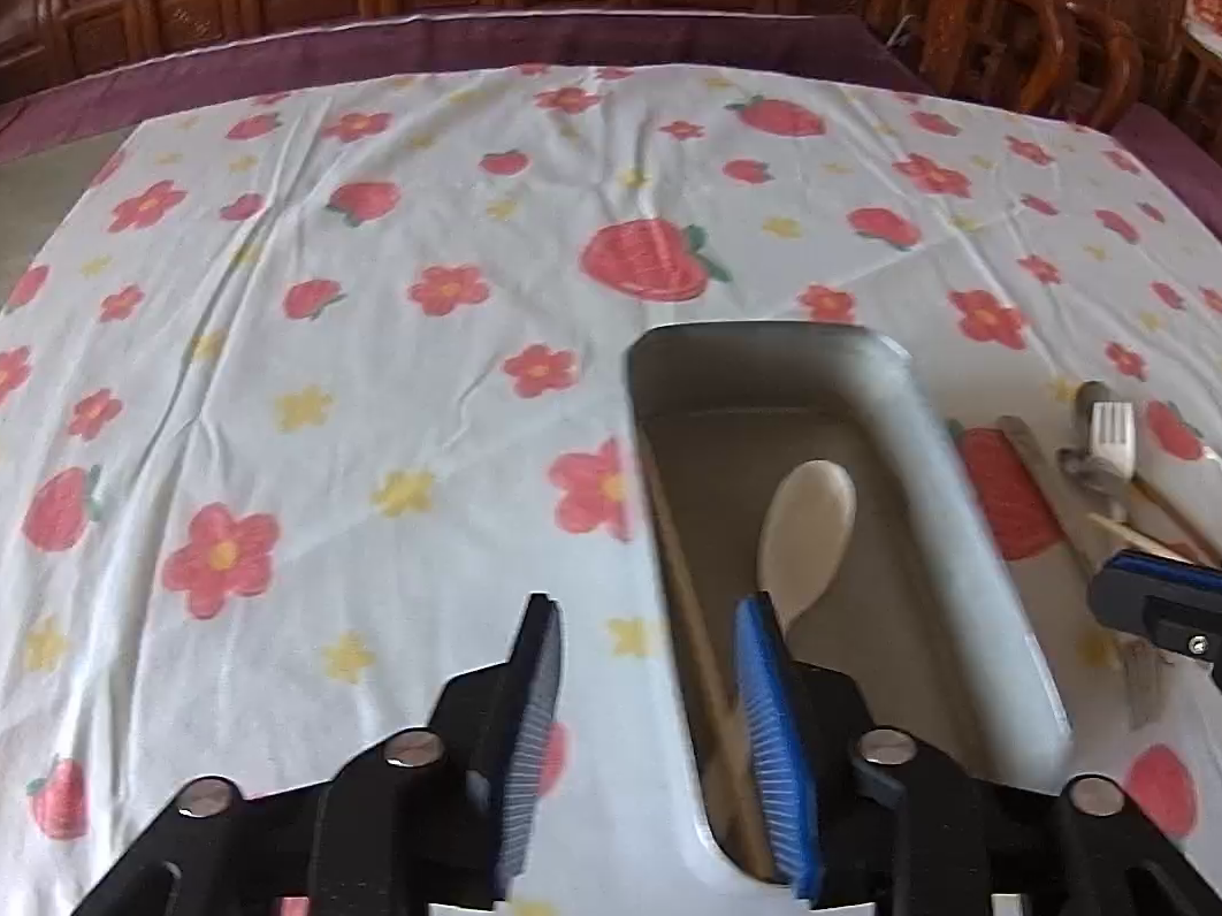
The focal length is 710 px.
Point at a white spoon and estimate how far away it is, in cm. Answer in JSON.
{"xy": [807, 517], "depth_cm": 27.0}
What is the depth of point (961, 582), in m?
0.245
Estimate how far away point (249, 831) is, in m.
0.064
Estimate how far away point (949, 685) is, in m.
0.246
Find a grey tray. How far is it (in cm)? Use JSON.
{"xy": [906, 537], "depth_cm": 29.0}
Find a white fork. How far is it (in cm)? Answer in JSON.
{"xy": [1114, 439], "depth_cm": 32.2}
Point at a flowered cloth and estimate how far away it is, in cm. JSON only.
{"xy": [307, 345], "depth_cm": 33.2}
